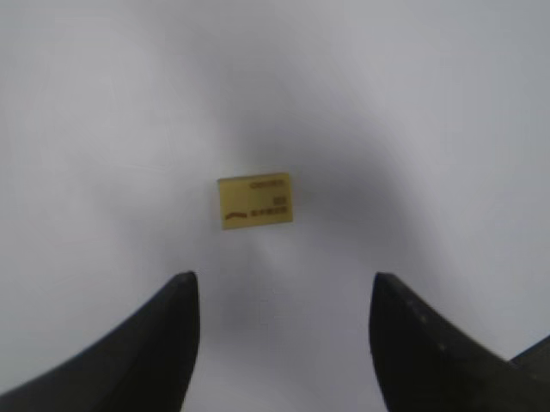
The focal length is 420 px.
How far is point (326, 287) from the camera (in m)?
0.204
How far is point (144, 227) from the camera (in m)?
0.188
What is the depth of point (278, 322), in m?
0.203
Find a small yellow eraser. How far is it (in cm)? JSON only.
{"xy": [253, 201], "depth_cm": 18.3}
